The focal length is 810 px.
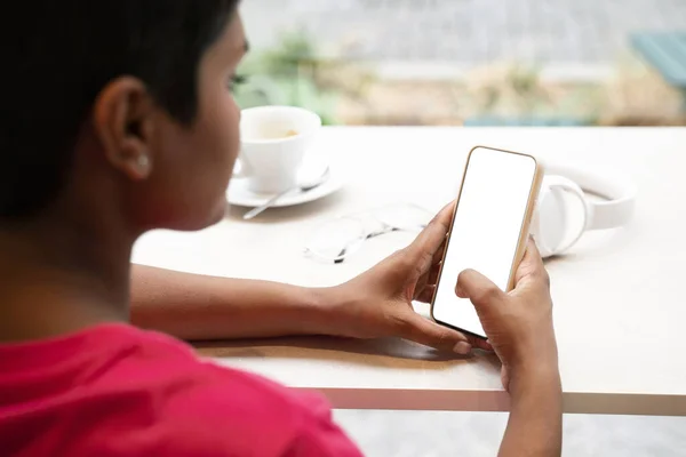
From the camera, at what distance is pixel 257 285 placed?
72 centimetres

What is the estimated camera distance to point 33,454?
36 cm

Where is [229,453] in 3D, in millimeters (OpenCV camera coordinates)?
(-53, 104, 375)

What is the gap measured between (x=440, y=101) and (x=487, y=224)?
1.06 meters

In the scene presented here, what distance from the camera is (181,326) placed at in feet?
2.28

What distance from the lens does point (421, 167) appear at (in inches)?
40.1

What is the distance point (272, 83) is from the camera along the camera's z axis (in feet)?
5.63

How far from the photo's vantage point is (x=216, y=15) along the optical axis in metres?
0.41

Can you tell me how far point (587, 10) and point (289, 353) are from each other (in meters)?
1.20

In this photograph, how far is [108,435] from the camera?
36 cm

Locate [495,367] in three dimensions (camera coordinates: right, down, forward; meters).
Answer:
(0.12, 0.11, 0.65)

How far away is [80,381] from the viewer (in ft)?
1.21

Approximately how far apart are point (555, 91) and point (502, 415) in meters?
0.68

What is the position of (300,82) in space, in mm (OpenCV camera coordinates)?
(-92, -311, 1729)

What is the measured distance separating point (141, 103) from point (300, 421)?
0.17 meters

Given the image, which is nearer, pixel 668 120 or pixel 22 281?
pixel 22 281

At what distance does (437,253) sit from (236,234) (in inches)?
9.8

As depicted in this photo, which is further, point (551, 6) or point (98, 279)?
point (551, 6)

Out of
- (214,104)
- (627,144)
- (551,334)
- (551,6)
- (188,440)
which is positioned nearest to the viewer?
(188,440)

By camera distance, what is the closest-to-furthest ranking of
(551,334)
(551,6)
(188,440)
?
(188,440) → (551,334) → (551,6)

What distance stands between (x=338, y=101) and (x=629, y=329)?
1.14 m

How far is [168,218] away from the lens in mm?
463

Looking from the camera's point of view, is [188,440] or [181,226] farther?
[181,226]
